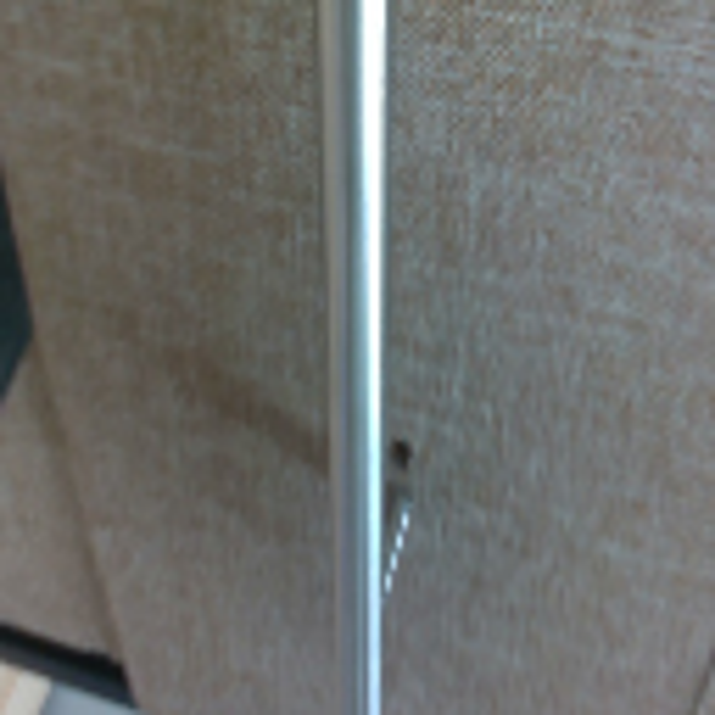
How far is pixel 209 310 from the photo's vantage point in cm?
17.2

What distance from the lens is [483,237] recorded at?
145mm

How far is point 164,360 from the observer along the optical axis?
18.4 centimetres

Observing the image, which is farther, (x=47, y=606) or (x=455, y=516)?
(x=47, y=606)

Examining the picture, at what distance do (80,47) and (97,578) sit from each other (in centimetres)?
15.9

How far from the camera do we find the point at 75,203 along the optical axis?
16.8cm

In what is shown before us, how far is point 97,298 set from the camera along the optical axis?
7.10 inches

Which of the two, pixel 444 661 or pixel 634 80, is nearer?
pixel 634 80

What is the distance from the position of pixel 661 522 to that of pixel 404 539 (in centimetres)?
6.5

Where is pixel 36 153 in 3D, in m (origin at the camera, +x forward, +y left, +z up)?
(0.165, 0.076, 0.036)

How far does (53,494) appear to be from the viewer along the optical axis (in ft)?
0.790

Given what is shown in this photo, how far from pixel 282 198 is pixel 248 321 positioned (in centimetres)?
2.9

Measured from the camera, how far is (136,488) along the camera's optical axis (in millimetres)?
211

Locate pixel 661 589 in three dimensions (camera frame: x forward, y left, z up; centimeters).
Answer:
(17.4, -7.6, -4.4)

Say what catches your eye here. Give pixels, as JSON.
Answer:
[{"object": "slim silver bar handle", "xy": [354, 365]}]

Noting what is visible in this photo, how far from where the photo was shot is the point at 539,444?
0.164 meters

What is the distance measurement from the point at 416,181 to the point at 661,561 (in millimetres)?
94

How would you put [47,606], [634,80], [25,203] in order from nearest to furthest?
[634,80] < [25,203] < [47,606]
